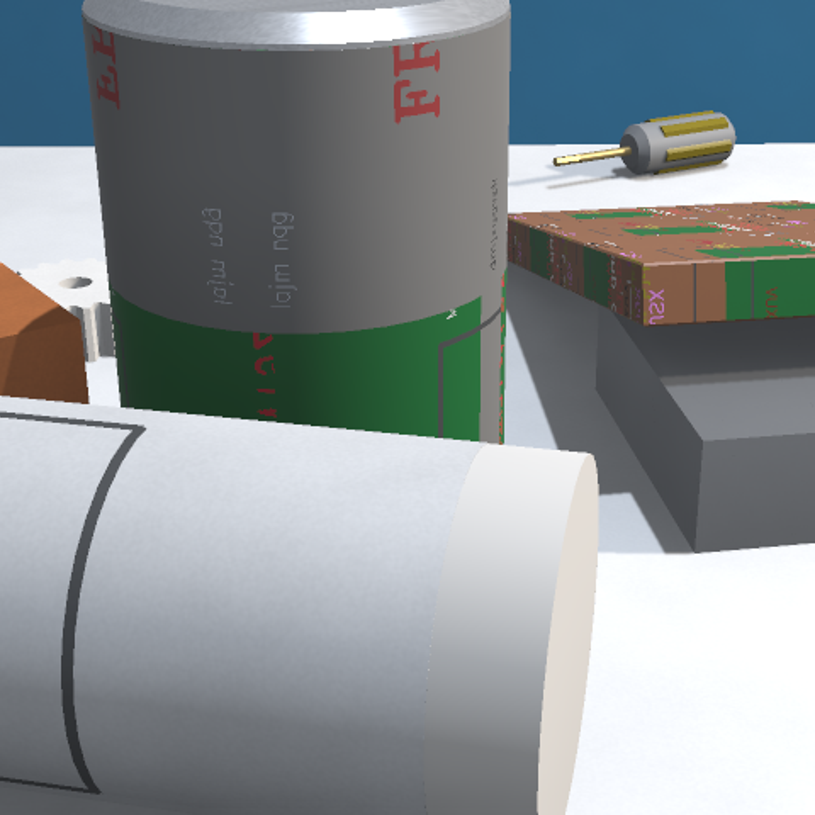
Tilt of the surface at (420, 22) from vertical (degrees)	45 deg
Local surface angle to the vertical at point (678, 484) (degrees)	0 deg
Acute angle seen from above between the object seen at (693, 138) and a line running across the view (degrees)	28 deg
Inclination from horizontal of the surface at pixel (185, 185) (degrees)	90 deg
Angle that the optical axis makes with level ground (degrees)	25 deg
